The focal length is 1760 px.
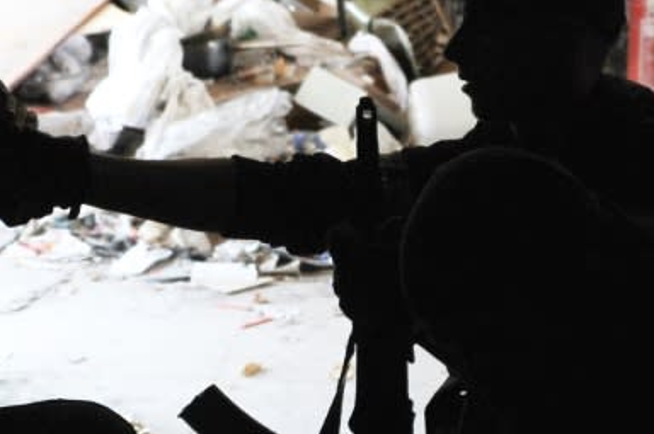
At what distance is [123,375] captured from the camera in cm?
556

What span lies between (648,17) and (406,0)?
4.42 feet

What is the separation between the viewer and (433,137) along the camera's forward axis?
27.8 ft

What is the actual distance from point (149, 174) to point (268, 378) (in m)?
2.91

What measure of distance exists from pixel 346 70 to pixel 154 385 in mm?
3749

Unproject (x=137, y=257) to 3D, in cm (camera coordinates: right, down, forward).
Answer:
(-76, 16, 704)

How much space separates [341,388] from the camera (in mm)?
2438

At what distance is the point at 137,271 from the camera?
6919mm

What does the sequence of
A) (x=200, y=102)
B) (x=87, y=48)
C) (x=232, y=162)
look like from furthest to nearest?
(x=87, y=48)
(x=200, y=102)
(x=232, y=162)

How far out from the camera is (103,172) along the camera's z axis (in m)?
2.65

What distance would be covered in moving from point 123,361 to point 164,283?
1084 mm

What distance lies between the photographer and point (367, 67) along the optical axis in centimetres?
906

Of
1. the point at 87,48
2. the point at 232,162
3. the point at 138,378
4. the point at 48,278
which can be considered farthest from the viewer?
the point at 87,48

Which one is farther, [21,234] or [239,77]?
[239,77]

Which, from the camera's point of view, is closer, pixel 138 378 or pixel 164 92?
pixel 138 378

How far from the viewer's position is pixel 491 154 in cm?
179

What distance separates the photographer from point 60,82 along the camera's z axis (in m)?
9.19

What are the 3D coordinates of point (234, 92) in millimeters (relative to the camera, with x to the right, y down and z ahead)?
(-458, -613, 8689)

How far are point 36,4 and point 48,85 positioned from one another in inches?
24.5

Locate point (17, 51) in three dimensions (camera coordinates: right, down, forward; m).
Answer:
(-1.48, -0.79, 8.47)

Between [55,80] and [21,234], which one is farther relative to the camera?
[55,80]

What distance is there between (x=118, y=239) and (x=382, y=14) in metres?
3.06

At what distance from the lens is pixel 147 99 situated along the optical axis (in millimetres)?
8016
